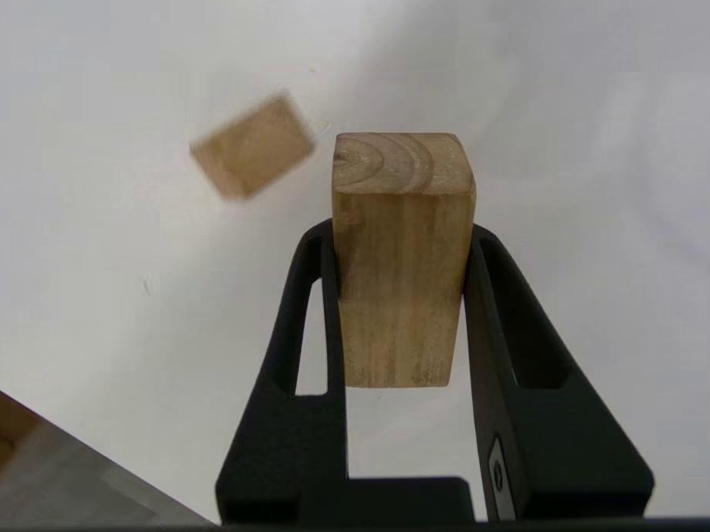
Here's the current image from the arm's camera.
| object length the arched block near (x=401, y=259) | 6.4 cm |
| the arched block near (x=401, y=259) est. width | 2.8 cm |
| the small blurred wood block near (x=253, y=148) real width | 3.0 cm |
